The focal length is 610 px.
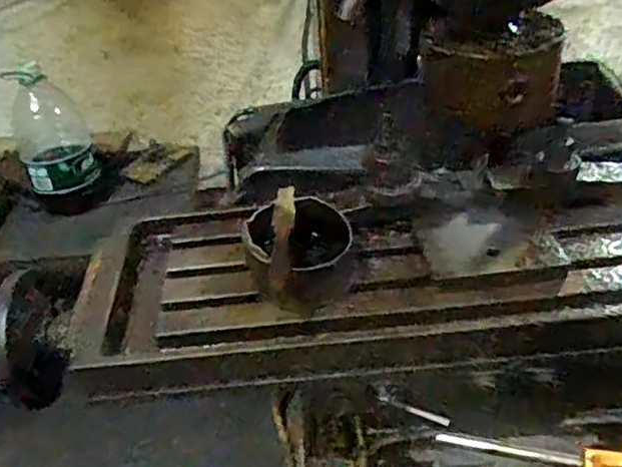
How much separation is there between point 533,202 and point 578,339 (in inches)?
6.04

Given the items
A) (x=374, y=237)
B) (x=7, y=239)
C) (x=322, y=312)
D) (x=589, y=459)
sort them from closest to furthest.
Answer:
(x=589, y=459)
(x=322, y=312)
(x=374, y=237)
(x=7, y=239)

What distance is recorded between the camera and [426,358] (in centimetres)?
57.6

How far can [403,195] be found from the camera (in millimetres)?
648

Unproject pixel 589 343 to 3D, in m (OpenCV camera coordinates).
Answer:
(0.256, 0.101, 0.576)

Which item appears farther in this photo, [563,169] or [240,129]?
[240,129]

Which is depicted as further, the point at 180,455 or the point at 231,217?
the point at 180,455

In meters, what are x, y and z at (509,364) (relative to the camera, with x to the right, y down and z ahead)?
(0.187, 0.123, 0.585)

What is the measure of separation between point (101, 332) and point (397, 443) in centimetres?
32.6

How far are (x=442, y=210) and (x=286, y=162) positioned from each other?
0.775ft

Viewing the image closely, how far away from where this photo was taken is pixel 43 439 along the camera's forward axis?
58.58 inches

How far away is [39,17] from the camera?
1.749 meters

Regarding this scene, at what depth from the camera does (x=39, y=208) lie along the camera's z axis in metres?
1.570

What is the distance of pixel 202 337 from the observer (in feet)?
1.903

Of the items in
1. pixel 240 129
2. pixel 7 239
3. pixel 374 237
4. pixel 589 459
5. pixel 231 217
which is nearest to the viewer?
pixel 589 459

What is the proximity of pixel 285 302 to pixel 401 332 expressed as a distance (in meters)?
0.112

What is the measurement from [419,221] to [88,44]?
59.47 inches

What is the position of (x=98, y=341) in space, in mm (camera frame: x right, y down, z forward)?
(-209, 106, 590)

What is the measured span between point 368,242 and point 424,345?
0.423 ft

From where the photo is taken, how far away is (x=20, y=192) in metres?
1.552

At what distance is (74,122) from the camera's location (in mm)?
1503

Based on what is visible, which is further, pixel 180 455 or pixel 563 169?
pixel 180 455

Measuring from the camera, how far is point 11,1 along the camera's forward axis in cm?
171.5
